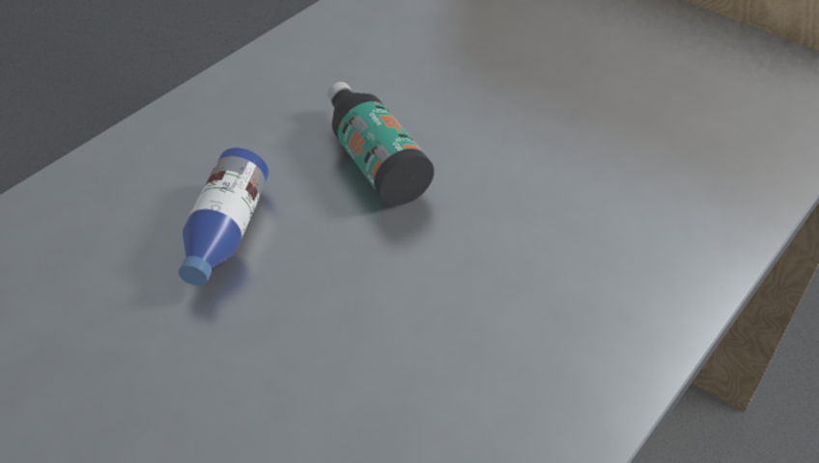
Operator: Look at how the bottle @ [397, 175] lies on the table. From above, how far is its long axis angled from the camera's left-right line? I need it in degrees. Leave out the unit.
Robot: 62
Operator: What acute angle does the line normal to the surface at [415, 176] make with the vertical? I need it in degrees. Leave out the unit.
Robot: 90
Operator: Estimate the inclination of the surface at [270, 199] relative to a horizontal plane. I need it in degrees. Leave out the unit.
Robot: 0
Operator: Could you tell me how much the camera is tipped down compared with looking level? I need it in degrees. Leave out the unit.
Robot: 46
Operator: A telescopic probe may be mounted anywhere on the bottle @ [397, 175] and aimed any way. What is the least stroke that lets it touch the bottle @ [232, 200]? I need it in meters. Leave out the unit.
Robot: 0.09
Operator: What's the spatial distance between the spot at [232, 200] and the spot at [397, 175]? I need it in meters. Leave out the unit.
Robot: 0.18
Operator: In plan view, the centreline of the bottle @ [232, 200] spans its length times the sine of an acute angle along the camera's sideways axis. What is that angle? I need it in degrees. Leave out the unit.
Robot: 11
